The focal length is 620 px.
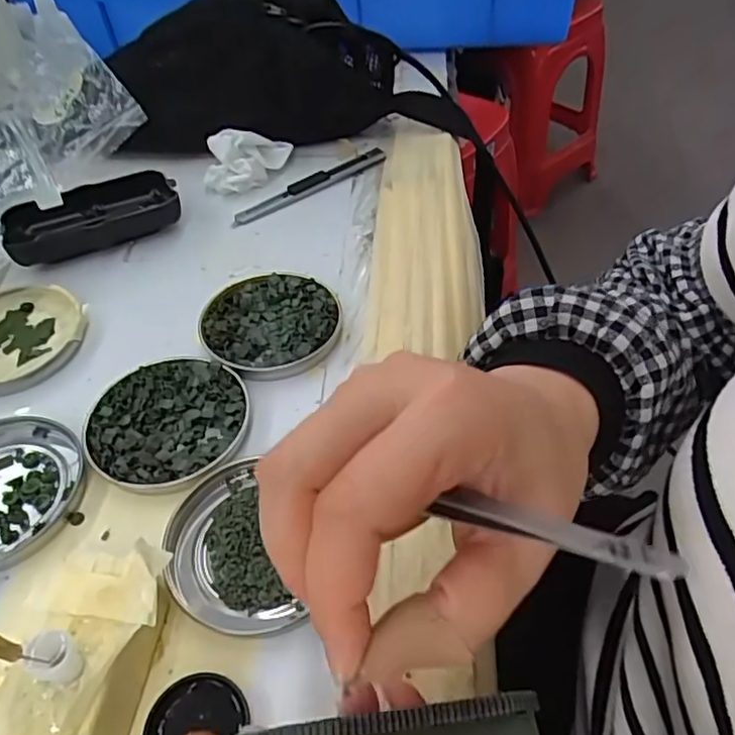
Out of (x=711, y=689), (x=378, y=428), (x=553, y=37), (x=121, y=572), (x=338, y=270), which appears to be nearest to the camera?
(x=378, y=428)

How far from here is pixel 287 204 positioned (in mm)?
446

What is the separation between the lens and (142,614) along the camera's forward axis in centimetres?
21.5

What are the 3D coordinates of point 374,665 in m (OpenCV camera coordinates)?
(0.002, 0.073, 0.151)

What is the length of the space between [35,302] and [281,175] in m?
0.197

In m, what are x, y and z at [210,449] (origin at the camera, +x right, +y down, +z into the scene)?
(-0.075, 0.039, 0.296)

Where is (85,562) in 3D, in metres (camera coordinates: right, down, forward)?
(-0.106, 0.073, 0.231)

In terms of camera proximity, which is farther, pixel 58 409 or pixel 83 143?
pixel 83 143

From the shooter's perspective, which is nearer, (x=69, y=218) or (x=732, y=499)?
(x=732, y=499)

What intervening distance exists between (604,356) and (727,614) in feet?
0.324

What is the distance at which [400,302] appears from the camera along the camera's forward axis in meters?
0.358

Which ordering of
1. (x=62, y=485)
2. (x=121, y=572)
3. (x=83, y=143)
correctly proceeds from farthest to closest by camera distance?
(x=83, y=143) → (x=62, y=485) → (x=121, y=572)

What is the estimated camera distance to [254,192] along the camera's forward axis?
0.454m

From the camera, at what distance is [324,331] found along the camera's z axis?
341mm

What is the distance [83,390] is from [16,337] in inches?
2.57

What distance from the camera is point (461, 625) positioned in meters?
0.157

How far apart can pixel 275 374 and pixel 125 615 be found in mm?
144

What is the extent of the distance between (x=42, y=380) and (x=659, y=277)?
13.26 inches

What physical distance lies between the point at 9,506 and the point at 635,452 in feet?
0.902

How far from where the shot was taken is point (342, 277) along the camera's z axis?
1.280 feet

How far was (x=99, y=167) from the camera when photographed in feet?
1.595

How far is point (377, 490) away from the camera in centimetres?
14.8
